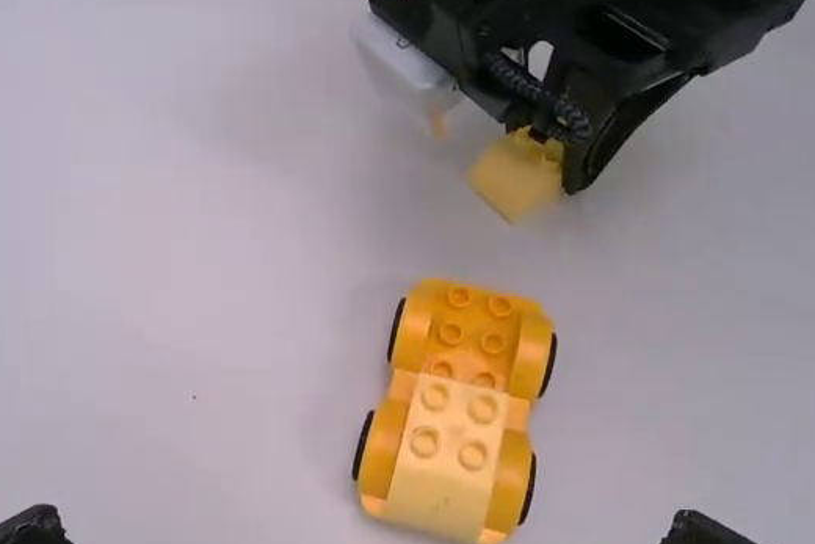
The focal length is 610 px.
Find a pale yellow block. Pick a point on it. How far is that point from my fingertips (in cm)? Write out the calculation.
Where the fingertips would meet: pixel (362, 543), depth ≈ 9.5 cm
Pale yellow block: pixel (452, 436), depth ≈ 19.7 cm
Ahead = object depth - fingertip depth = 19.7 - 9.5 = 10.2 cm
Right of the fingertips ≈ 2.9 cm
Down from the fingertips ≈ 0.3 cm
Total distance = √(ahead² + right² + down²) = √(10.2² + 2.9² + 0.3²) = 10.6 cm
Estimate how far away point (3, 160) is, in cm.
30.4
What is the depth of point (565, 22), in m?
0.175
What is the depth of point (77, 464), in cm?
23.6
